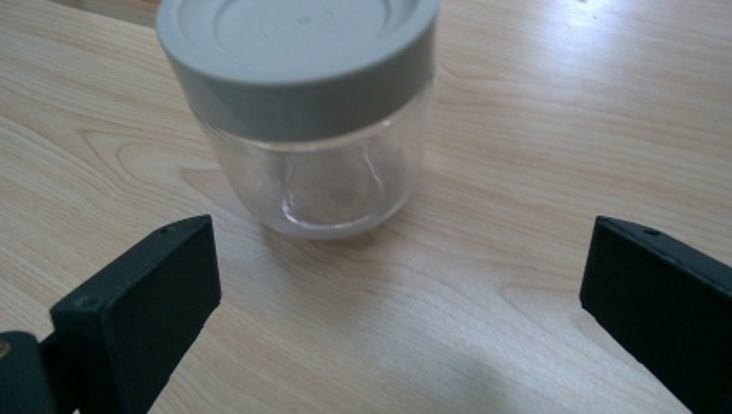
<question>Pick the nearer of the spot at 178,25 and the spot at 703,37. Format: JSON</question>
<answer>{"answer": "spot at 178,25"}</answer>
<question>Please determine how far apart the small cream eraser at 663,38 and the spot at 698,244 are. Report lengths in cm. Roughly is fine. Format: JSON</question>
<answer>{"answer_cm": null}</answer>
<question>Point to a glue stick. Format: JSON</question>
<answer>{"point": null}</answer>
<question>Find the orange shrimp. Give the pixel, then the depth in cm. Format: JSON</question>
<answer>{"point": null, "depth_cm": null}</answer>
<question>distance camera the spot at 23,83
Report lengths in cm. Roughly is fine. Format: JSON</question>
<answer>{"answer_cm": 23}</answer>
